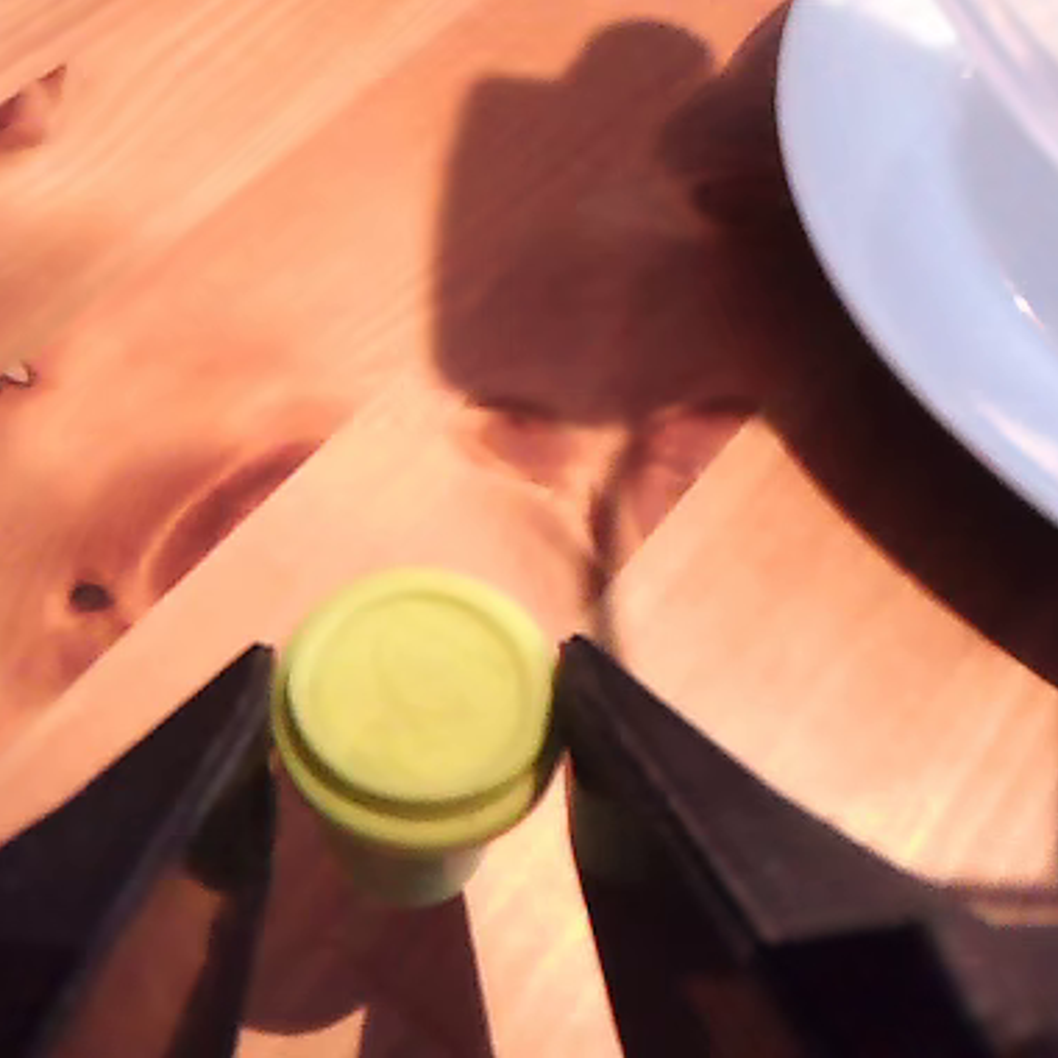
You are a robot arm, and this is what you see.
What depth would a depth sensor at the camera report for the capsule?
about 0.12 meters
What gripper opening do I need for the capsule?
about 0.03 meters
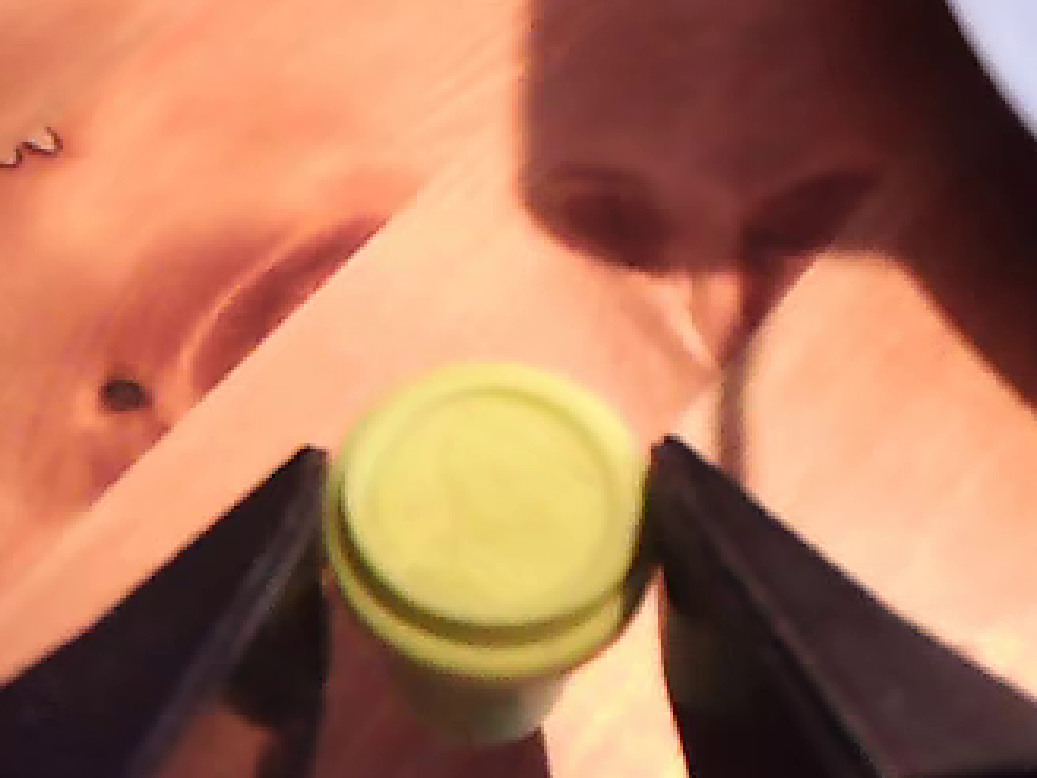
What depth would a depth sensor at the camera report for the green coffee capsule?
about 0.12 meters
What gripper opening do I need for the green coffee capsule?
about 0.03 meters
